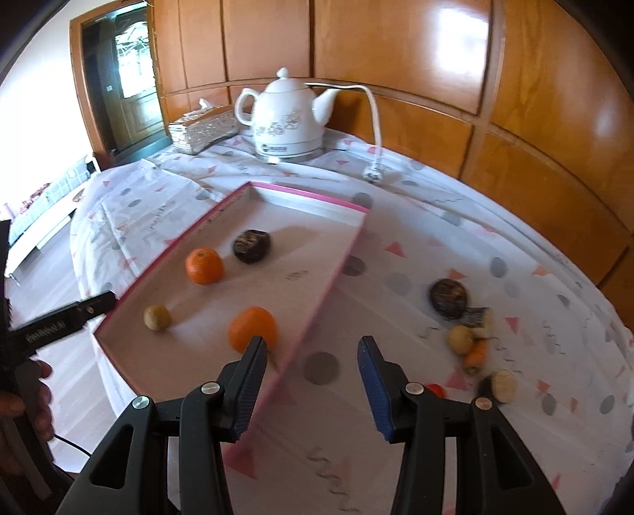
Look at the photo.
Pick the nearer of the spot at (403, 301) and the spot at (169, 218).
the spot at (403, 301)
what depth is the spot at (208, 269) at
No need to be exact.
about 9 inches
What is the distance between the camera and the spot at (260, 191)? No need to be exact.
about 14 inches
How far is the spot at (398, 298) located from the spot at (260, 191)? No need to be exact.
about 10 inches
